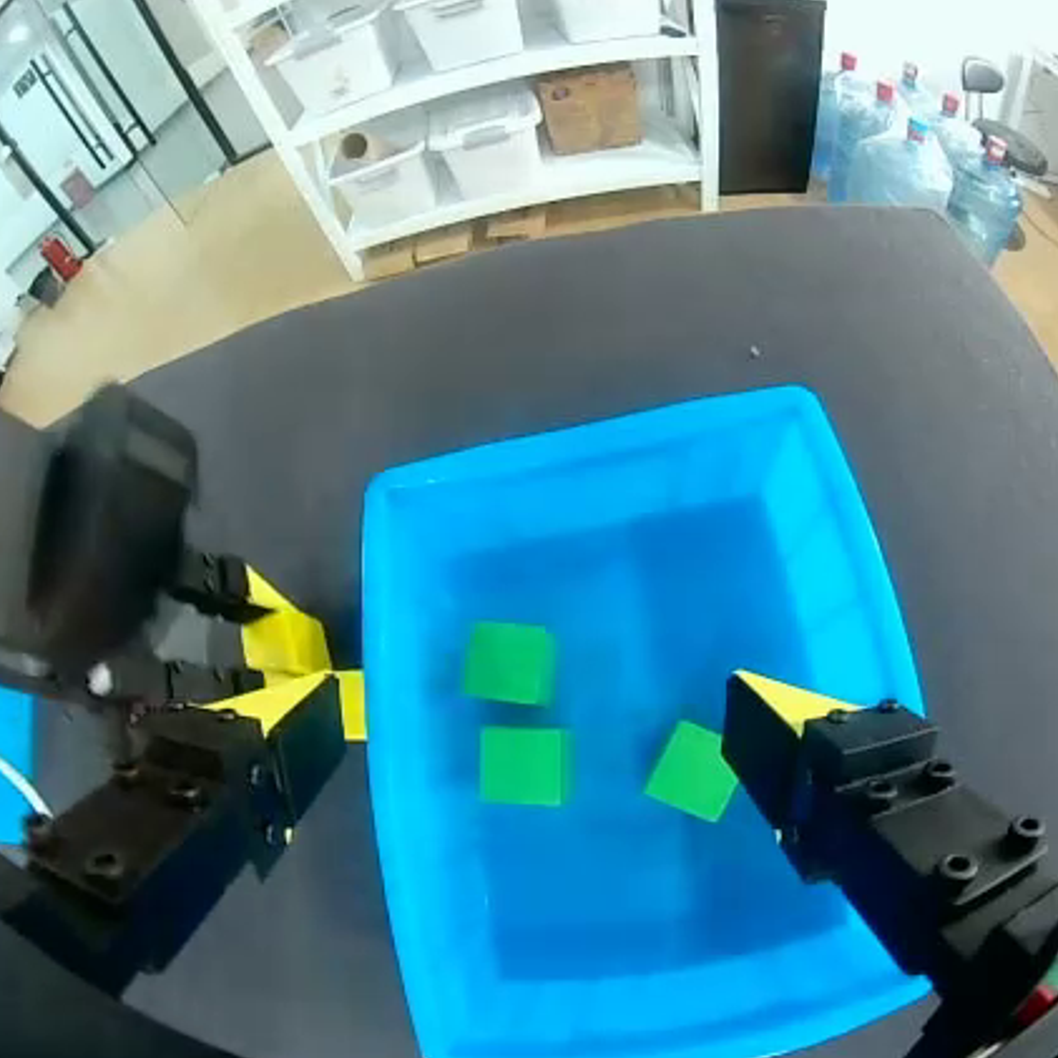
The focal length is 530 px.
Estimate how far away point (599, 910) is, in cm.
16.7
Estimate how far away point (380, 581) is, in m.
0.176
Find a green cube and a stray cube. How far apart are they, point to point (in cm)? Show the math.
Green cube: at (694, 777), depth ≈ 15.8 cm
Stray cube: at (511, 664), depth ≈ 19.0 cm
Offset in the image plane ≈ 7.2 cm
Depth offset = 19.0 − 15.8 = 3.2 cm
Distance = √(offset in the image plane² + depth offset²) = √(7.2² + 3.2²) = 7.9 cm
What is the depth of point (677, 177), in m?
1.272
